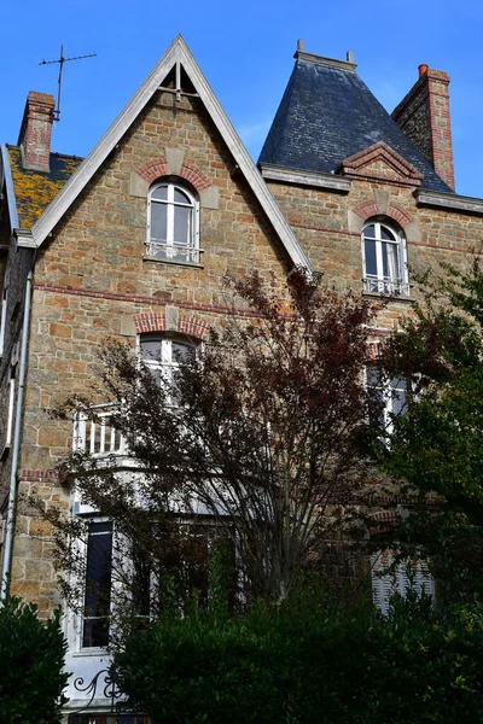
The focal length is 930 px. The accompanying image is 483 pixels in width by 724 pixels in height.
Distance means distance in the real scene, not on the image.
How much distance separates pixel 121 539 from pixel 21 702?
4.85 meters

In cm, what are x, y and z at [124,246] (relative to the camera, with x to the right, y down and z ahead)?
(-195, -193, 1562)

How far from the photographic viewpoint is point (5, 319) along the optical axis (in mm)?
18234

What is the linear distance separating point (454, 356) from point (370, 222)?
238 inches

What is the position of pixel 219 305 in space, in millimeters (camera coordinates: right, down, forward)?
(-378, -951, 15805)

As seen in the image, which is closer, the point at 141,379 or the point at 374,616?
the point at 374,616

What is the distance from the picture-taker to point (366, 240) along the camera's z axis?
58.2ft

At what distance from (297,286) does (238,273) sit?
3.30m

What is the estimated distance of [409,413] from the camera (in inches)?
475

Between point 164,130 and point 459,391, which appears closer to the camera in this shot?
point 459,391

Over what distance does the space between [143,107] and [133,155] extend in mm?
834

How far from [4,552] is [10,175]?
6.76m

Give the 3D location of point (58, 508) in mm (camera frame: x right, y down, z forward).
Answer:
(-2678, 2148, 13656)

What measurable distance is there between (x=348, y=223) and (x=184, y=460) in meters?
7.65

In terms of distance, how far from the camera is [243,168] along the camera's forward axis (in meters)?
16.4

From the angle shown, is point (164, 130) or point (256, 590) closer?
point (256, 590)

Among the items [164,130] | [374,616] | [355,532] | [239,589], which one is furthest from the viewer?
[164,130]

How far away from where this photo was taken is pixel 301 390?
11.6 meters

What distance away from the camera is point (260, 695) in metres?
7.13

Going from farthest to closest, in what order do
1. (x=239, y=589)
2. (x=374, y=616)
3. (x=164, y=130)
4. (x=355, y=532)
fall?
(x=164, y=130) > (x=355, y=532) > (x=239, y=589) > (x=374, y=616)

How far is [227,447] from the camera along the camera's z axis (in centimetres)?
1142

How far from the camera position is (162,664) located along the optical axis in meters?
7.11

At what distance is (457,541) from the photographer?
11789 mm
